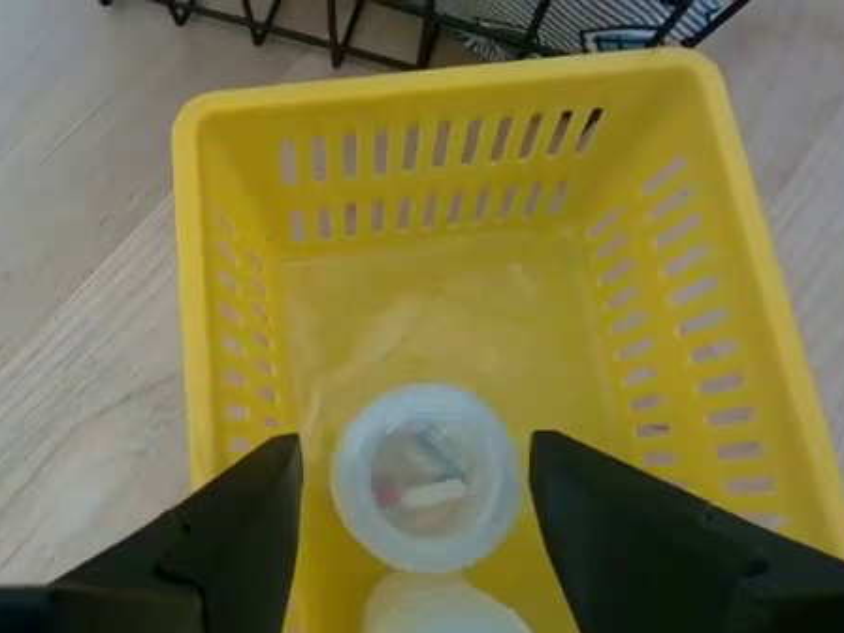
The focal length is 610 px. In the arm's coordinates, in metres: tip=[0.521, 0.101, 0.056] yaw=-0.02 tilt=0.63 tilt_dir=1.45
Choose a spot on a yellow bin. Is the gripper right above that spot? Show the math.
Yellow bin: at (234, 358)
Going straight down, the gripper lands at: (397, 466)
Gap right in the image ≈ -0.034 m
Gap up in the image ≈ 0.019 m
Image right, in the arm's axes = (cos(yaw), sin(yaw)) = (cos(-0.02), sin(-0.02)) = (1.000, -0.020)
Image up, in the arm's axes = (-sin(yaw), cos(yaw)) = (0.020, 1.000)
Move = gap right × image right + gap up × image up = -0.034 × (1.000, -0.020) + 0.019 × (0.020, 1.000) = (-0.034, 0.020) m
Goal = tip + move = (0.521, 0.101) + (-0.034, 0.020) = (0.487, 0.121) m
Distance to move = √((-0.034)² + 0.020²) = 0.039 m
Lined up (within 0.02 m)? 0.039 ≥ 0.02, so no
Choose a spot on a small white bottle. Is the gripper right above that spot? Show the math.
Small white bottle: at (426, 475)
Going straight down, the gripper lands at: (397, 466)
Gap right in the image ≈ 0.007 m
Gap up in the image ≈ -0.002 m
Image right, in the arm's axes = (cos(yaw), sin(yaw)) = (cos(-0.02), sin(-0.02)) = (1.000, -0.020)
Image up, in the arm's axes = (-sin(yaw), cos(yaw)) = (0.020, 1.000)
Move = gap right × image right + gap up × image up = 0.007 × (1.000, -0.020) + (-0.002) × (0.020, 1.000) = (0.007, -0.002) m
Goal = tip + move = (0.521, 0.101) + (0.007, -0.002) = (0.528, 0.099) m
Distance to move = √(0.007² + (-0.002)²) = 0.007 m
Lined up (within 0.02 m)? 0.007 < 0.02, so yes
